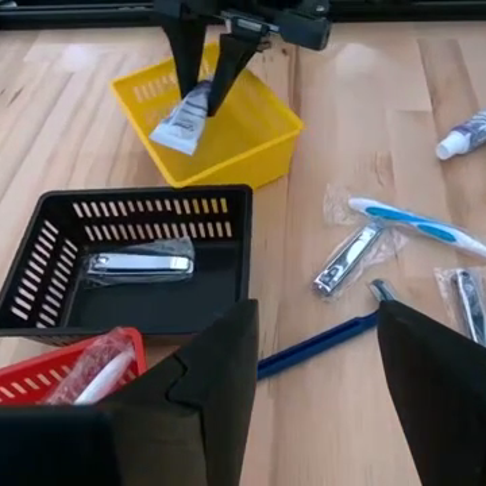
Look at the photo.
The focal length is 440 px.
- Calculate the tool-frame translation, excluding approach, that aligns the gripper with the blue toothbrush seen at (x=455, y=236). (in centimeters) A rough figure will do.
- Go 12 centimeters right and 5 centimeters down.
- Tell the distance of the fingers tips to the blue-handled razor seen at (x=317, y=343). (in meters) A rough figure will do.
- That's about 0.19 meters.
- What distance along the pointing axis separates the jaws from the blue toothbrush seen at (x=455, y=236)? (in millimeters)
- 214 millimeters or so.
